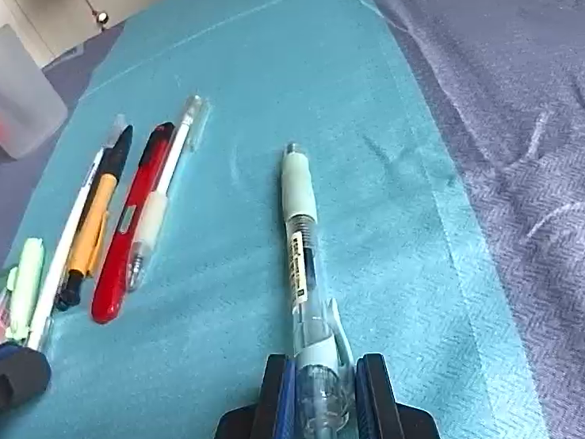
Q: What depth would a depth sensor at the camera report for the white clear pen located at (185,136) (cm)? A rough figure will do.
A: 25
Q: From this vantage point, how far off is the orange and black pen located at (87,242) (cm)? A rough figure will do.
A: 22
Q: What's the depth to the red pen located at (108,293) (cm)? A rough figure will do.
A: 19
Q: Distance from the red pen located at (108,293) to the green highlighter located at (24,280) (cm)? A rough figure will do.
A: 6
